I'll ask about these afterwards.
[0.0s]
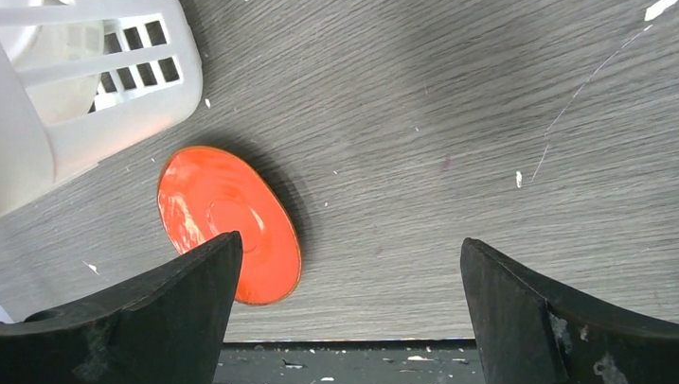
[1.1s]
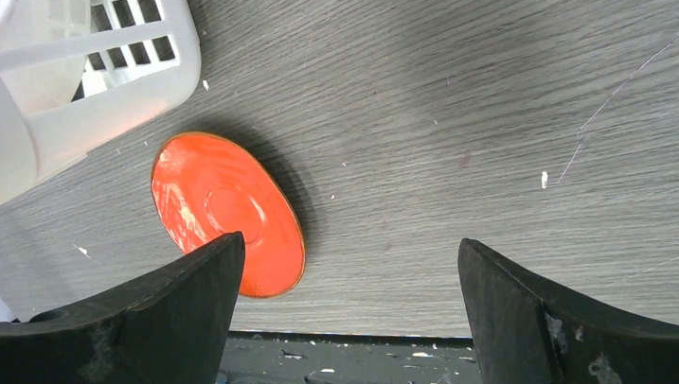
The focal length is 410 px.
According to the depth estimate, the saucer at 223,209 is 0.258 m from the camera.
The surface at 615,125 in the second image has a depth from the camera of 0.155 m.
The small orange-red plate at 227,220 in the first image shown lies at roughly 0.273 m from the camera.
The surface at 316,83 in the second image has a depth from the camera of 0.206 m.
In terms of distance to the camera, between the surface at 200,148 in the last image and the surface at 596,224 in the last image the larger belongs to the surface at 200,148 in the last image.
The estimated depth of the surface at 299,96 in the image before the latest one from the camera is 0.227 m.
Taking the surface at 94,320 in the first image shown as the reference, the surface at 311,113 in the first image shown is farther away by 0.155 m.
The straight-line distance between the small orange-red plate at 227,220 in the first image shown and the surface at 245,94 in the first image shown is 0.084 m.
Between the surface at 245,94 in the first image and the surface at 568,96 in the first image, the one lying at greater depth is the surface at 245,94 in the first image.
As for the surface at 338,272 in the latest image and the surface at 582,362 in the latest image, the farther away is the surface at 338,272 in the latest image.
